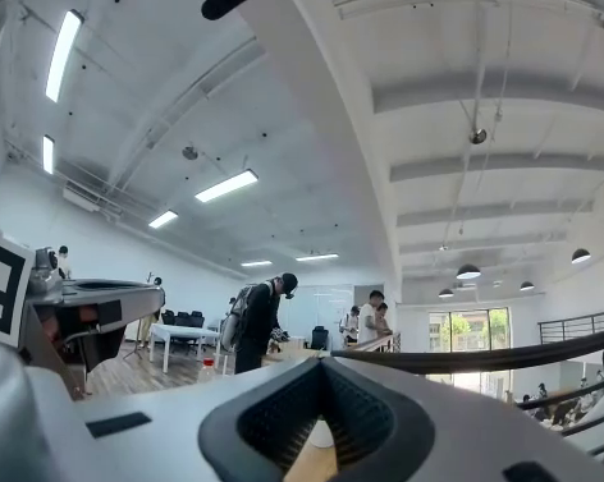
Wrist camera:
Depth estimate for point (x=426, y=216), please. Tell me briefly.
Somewhere near 4.22 meters.

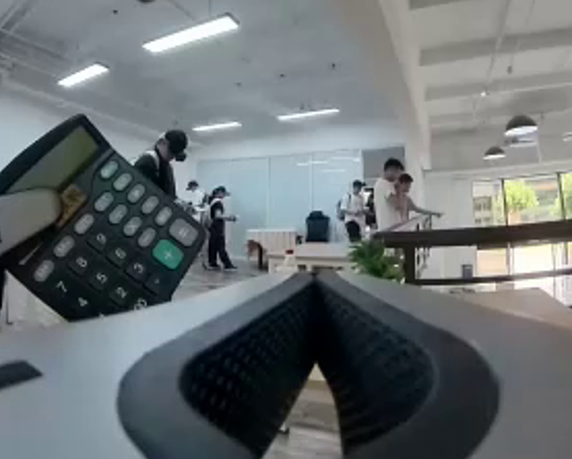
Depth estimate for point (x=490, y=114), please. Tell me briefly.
Somewhere near 6.52 meters.

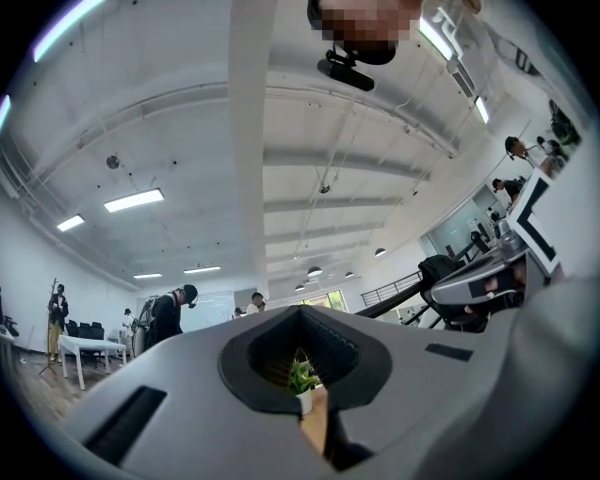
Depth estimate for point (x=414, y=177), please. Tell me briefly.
Somewhere near 3.80 meters.

